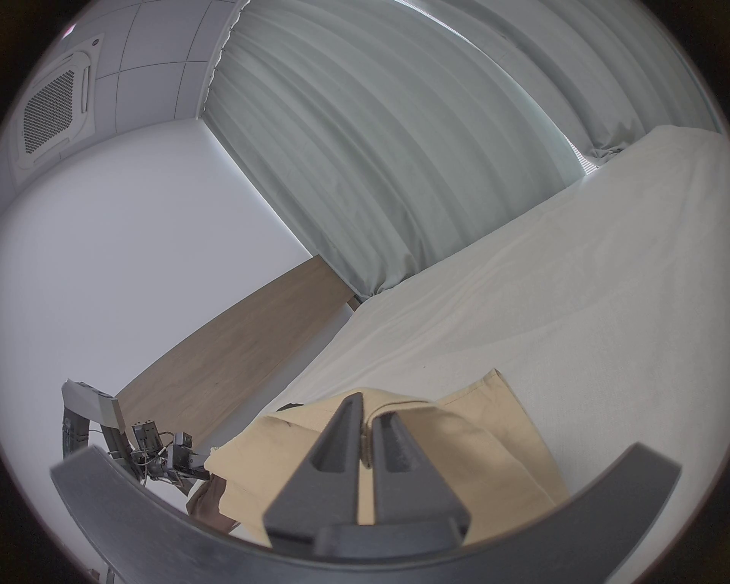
Prompt: Which object, point (346, 192) or point (203, 373), has more distance to the camera?
Response: point (346, 192)

Prompt: Where along the depth axis is point (388, 265), counting from the camera? Report lengths in centimetres. Roughly is fine. Just the number.
Response: 116

Prompt: Point (468, 326) or point (426, 392): which one is farther away from the camera?
Response: point (468, 326)

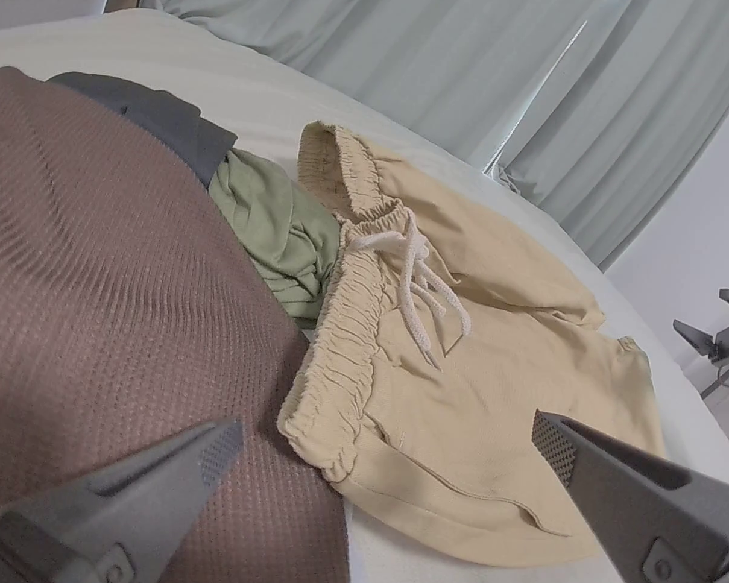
Prompt: Which object, point (207, 270) or point (601, 58), has more distance to the camera?
Response: point (601, 58)

Prompt: Where along the depth axis is point (371, 27), counting from the camera? Report lengths in centimetres. Roughly is fine. Just the number.
Response: 81

Prompt: Point (146, 132) or point (189, 6): which one is farther away from the camera?
Response: point (189, 6)

